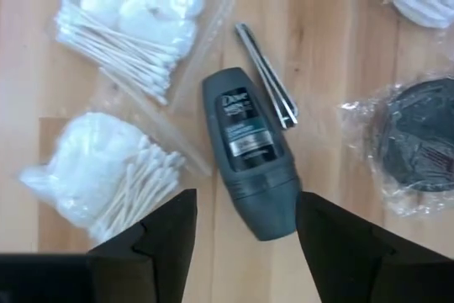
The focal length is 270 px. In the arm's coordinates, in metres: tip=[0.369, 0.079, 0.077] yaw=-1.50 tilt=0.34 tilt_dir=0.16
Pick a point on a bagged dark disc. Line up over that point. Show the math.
Bagged dark disc: at (432, 135)
Going straight down, the gripper lands at: (243, 183)
Error right in the image ≈ 0.129 m
Error up in the image ≈ 0.028 m
Image right, in the arm's axes = (cos(yaw), sin(yaw)) = (cos(-1.50), sin(-1.50)) = (0.071, -0.997)
Image up, in the arm's axes = (-sin(yaw), cos(yaw)) = (0.997, 0.071)
Move = error right × image right + error up × image up = 0.129 × (0.071, -0.997) + 0.028 × (0.997, 0.071) = (0.037, -0.127) m
New position = tip + move = (0.369, 0.079) + (0.037, -0.127) = (0.406, -0.048) m
Length of the move = √(0.037² + (-0.127)²) = 0.132 m
Lined up before moving (within 0.02 m)? 0.132 ≥ 0.02, so no
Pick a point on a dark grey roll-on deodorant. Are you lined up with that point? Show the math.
Dark grey roll-on deodorant: at (250, 146)
Going straight down, the gripper lands at: (243, 183)
Error right in the image ≈ 0.004 m
Error up in the image ≈ 0.021 m
Image right, in the arm's axes = (cos(yaw), sin(yaw)) = (cos(-1.50), sin(-1.50)) = (0.071, -0.997)
Image up, in the arm's axes = (-sin(yaw), cos(yaw)) = (0.997, 0.071)
Move = error right × image right + error up × image up = 0.004 × (0.071, -0.997) + 0.021 × (0.997, 0.071) = (0.021, -0.002) m
New position = tip + move = (0.369, 0.079) + (0.021, -0.002) = (0.390, 0.077) m
Length of the move = √(0.021² + (-0.002)²) = 0.021 m
Lined up (within 0.02 m)? 0.021 ≥ 0.02, so no
